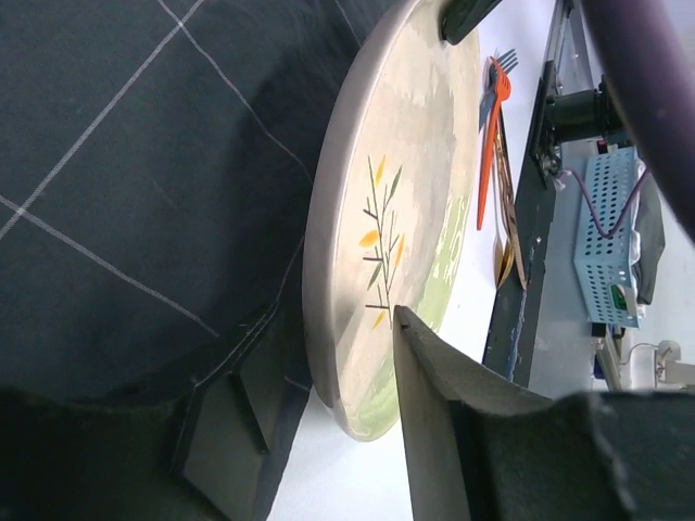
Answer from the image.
Q: how far the point at <319, 50> from the point at <415, 129>
Answer in cm. Format: JSON
A: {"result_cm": 7.3}
Q: which of the point at <19, 265> and the point at <182, 101> does the camera see from farther away
Format: JSON
A: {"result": "point at <182, 101>"}
Q: How far into the scene is the point at <319, 50>, counting from the camera, in cm? Format: JSON
A: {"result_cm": 21.3}
Q: which of the point at <15, 304> and the point at <220, 234> does the camera see from farther away
Format: JSON
A: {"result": "point at <220, 234>"}
Q: Please verify whether the lens is less than 10 cm from the point at <415, 129>. Format: JSON
A: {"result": false}
Q: Less than 30 cm from the camera: is that where the point at <213, 76> is? Format: JSON
A: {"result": true}
